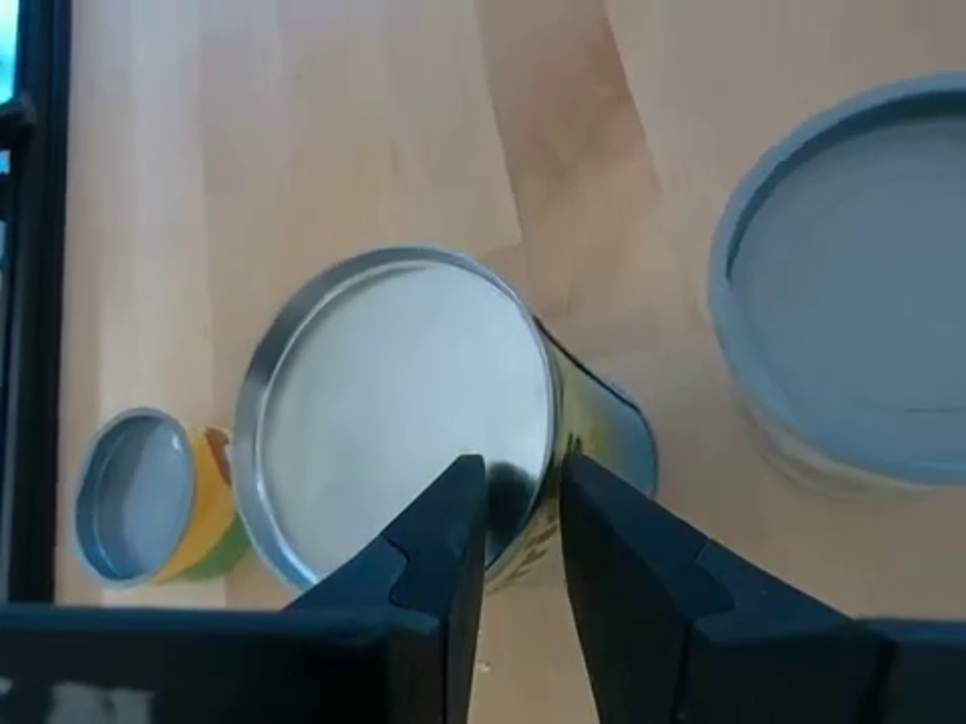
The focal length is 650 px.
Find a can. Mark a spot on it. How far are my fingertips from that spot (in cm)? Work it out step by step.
Where the fingertips would meet: at (518, 483), depth ≈ 11.0 cm
Can: at (159, 533), depth ≈ 23.0 cm
Forward = object depth − fingertip depth = 23.0 − 11.0 = 12.0 cm
Right of the fingertips ≈ -11.6 cm
Down from the fingertips ≈ 3.9 cm
Distance = √(forward² + right² + down²) = √(12.0² + (-11.6)² + 3.9²) = 17.1 cm
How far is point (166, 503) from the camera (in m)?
0.23
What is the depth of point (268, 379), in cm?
13.8
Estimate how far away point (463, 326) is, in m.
0.12
